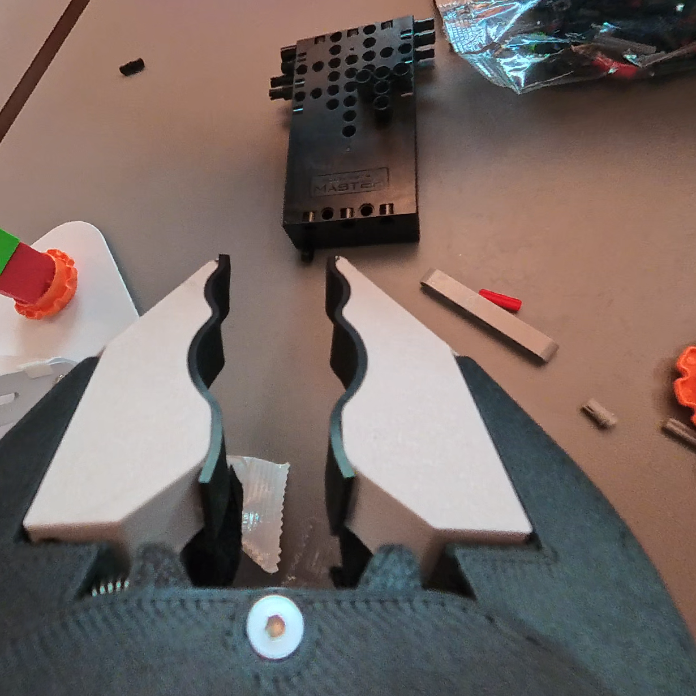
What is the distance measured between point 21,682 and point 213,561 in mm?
146

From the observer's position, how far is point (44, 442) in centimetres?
6.9

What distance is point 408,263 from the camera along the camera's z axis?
0.204m

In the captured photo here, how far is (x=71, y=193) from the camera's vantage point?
24.9 centimetres

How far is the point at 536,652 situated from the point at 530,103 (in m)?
0.221

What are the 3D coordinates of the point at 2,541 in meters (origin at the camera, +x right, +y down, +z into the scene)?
(-0.047, 0.026, 0.057)

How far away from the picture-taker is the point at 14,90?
0.282 meters

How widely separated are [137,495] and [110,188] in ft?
0.792

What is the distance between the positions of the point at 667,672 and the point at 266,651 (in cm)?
4.3

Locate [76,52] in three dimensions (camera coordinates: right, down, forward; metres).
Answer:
(-0.193, -0.210, 0.279)

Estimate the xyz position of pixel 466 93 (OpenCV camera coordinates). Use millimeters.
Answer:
(53, -123, 219)

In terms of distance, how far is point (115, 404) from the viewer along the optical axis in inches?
3.04

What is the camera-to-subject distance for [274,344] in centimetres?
20.5

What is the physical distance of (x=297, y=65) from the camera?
210 mm

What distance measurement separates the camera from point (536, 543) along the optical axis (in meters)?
0.068

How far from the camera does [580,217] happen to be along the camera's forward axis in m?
0.196
